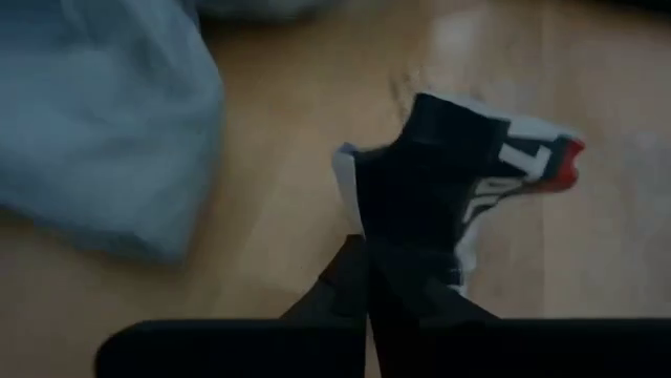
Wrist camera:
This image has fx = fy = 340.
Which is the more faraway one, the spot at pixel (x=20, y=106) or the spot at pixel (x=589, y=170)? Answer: The spot at pixel (x=589, y=170)
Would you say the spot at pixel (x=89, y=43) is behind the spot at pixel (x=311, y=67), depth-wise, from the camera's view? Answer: No
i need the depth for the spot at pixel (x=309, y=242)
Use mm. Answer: About 150 millimetres
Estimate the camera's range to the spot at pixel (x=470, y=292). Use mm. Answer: About 144 millimetres
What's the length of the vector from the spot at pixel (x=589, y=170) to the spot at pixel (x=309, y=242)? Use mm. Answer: About 158 millimetres
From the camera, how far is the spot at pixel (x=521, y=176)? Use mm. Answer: About 105 millimetres
